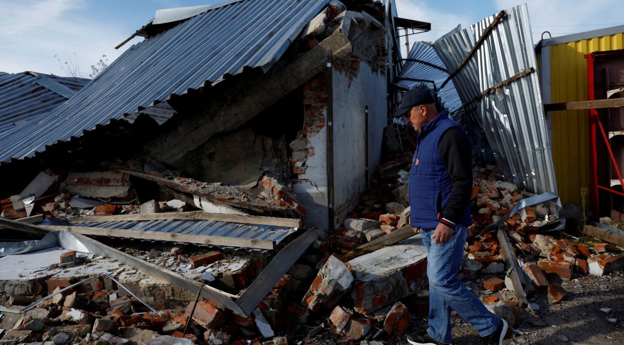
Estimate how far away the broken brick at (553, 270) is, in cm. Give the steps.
Endpoints: (537, 264), (572, 267)
Physical span ~ 39.2 cm
Span in pixels = sqrt((572 - 537)**2 + (267 - 264)**2) = 35 px
Focal length ~ 390 px
Depth = focal length * physical span / span in pixels = 390 * 39.2 / 35 = 436.8 cm
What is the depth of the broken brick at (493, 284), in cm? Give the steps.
Endpoints: (482, 286), (504, 283)
Physical span ~ 23.0 cm
Span in pixels = sqrt((504 - 482)**2 + (286 - 283)**2) = 22 px
Depth = focal length * physical span / span in pixels = 390 * 23.0 / 22 = 407.7 cm
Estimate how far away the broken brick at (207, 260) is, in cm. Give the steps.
Endpoints: (190, 263), (222, 255)
Physical span ~ 31.2 cm
Span in pixels = sqrt((222 - 190)**2 + (263 - 255)**2) = 33 px
Depth = focal length * physical span / span in pixels = 390 * 31.2 / 33 = 368.7 cm
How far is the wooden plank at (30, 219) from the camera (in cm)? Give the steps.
Endpoints: (16, 220), (43, 214)
Physical span ~ 34.8 cm
Span in pixels = sqrt((43 - 16)**2 + (220 - 214)**2) = 28 px
Depth = focal length * physical span / span in pixels = 390 * 34.8 / 28 = 484.7 cm
